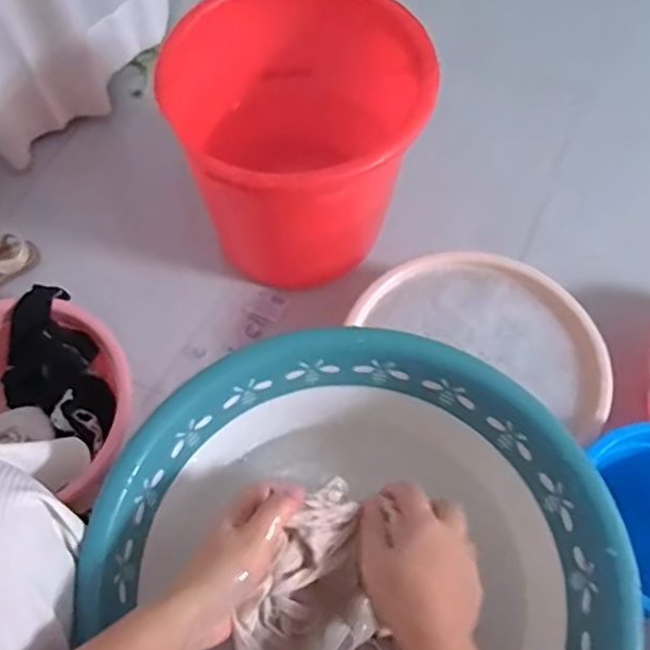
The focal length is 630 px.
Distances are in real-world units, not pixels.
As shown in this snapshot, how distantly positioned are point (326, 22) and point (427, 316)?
0.41m

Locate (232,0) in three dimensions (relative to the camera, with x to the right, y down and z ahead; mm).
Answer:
(-119, -406, 824)

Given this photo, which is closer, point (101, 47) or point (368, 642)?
point (368, 642)

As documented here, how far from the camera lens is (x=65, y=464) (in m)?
0.54

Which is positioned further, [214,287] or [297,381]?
[214,287]

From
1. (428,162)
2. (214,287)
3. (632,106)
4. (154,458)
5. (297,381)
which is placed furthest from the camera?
(632,106)

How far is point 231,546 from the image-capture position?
394 mm

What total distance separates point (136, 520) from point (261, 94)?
2.188ft

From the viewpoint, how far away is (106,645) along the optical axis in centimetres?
34.9

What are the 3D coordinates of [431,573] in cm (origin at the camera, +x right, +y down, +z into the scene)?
(6.7, 16.0, 40.3)

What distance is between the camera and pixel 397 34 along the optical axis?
2.762 ft

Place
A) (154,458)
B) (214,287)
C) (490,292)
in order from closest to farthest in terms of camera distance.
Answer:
1. (154,458)
2. (490,292)
3. (214,287)

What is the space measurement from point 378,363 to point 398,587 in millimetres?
181

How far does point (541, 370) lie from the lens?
79.9cm

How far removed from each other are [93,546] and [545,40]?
5.985 ft

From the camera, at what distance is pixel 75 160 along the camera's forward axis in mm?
1136

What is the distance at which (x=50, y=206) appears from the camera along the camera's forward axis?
97.8 centimetres

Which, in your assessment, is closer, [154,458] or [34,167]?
[154,458]

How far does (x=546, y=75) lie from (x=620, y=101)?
0.20 m

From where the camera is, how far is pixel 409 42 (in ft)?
2.74

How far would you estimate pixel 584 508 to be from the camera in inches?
18.01

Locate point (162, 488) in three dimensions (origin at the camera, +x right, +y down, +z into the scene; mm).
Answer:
(-130, 131, 490)

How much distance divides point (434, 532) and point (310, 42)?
70.1 centimetres
